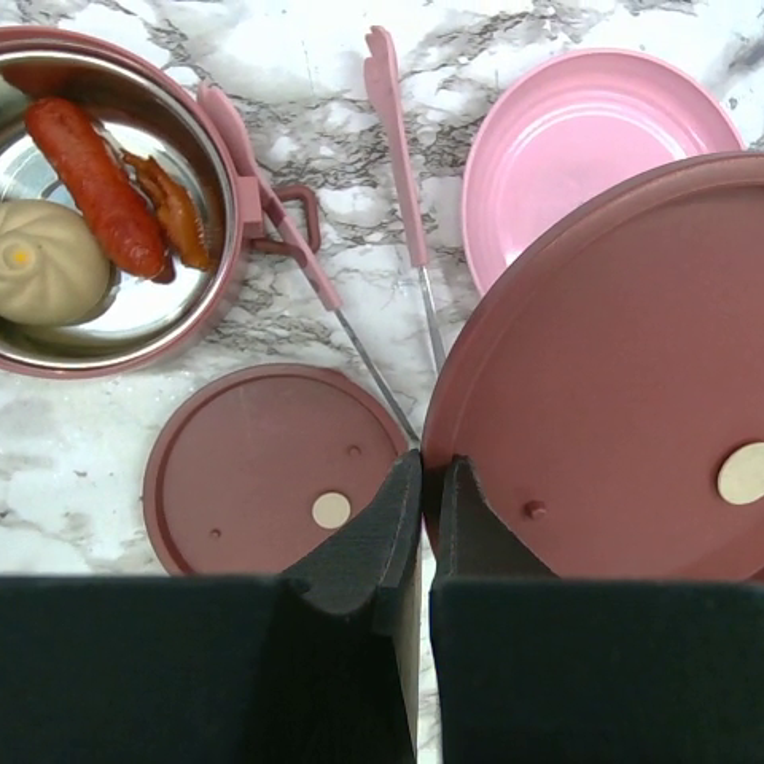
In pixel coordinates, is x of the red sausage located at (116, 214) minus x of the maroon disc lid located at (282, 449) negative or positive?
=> Negative.
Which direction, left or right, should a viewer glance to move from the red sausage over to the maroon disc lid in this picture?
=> Right.
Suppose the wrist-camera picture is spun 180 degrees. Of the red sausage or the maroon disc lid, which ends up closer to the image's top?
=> The maroon disc lid.
